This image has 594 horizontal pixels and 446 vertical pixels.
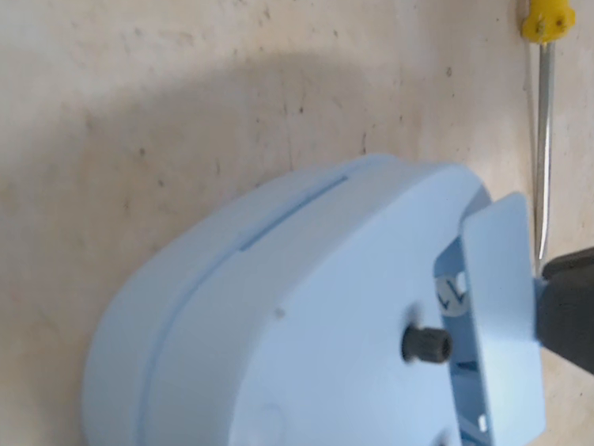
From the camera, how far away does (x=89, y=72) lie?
0.284 ft

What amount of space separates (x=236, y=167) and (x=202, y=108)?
13 millimetres

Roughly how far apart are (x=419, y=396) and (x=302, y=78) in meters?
0.069

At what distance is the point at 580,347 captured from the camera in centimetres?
10.9

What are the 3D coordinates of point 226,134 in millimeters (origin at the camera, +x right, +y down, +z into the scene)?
(-14, -15, 107)

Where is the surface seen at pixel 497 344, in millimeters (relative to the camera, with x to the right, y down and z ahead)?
(40, 23, 105)

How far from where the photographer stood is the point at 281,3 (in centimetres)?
11.8

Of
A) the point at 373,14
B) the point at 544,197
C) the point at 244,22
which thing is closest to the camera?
the point at 244,22

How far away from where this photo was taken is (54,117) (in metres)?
0.082

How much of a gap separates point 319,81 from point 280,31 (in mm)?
15

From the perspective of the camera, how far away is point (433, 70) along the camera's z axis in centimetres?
16.7

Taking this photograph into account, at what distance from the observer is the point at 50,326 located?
8.1cm

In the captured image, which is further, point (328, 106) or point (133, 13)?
point (328, 106)

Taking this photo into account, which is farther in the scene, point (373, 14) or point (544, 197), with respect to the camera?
point (544, 197)

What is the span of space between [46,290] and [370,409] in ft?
0.178

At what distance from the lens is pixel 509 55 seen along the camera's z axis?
0.206 m

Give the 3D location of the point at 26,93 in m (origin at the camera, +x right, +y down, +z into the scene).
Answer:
(-0.039, -0.017, 0.079)

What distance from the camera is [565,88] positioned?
0.255 m

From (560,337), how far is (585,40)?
0.672ft

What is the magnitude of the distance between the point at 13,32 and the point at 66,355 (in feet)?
0.148

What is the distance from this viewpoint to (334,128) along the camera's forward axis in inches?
5.22

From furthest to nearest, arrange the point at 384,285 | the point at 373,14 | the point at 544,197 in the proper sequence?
the point at 544,197 → the point at 373,14 → the point at 384,285

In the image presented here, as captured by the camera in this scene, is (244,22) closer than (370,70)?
Yes
